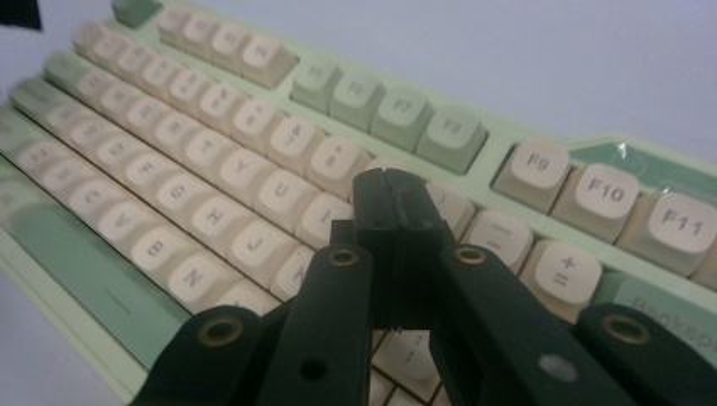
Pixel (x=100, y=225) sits 125 millimeters from the camera.
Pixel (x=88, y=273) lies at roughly 119 millimeters from the camera.
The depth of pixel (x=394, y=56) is 197 millimeters.
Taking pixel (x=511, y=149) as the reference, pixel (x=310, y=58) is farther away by 21 millimeters.
